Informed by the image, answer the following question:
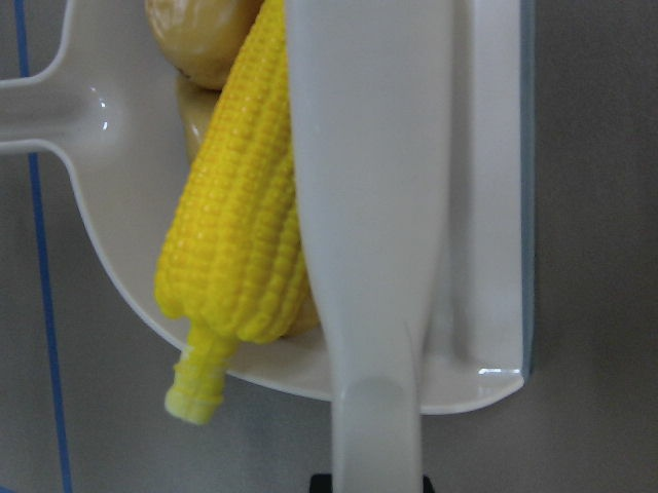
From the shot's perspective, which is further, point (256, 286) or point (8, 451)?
point (8, 451)

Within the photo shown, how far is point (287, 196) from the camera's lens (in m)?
0.155

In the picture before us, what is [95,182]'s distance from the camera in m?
0.193

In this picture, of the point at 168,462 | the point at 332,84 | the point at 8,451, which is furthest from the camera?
the point at 8,451

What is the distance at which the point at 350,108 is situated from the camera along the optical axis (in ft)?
0.385

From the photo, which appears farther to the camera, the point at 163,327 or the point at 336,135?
the point at 163,327

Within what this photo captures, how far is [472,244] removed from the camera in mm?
180

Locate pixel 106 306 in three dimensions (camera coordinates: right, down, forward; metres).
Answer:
(-0.136, 0.038, 0.290)

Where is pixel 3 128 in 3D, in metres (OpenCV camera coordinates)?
(-0.146, -0.052, 0.211)

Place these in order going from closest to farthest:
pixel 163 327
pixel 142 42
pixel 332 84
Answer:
pixel 332 84 < pixel 163 327 < pixel 142 42

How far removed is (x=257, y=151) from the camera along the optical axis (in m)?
0.153

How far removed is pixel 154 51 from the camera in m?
0.213

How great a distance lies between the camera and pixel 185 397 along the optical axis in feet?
0.550

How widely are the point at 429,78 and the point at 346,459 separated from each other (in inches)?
3.97

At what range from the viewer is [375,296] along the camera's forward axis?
0.121 metres

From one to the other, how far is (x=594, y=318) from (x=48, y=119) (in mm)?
232

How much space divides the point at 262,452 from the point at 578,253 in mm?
175

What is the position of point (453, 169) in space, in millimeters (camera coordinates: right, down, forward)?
(47, -29, 183)

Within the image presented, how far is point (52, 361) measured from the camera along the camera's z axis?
321 mm

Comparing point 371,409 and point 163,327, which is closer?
point 371,409

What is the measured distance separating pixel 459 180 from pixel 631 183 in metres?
0.057

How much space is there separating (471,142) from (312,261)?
88mm

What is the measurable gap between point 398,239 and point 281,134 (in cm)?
5.8
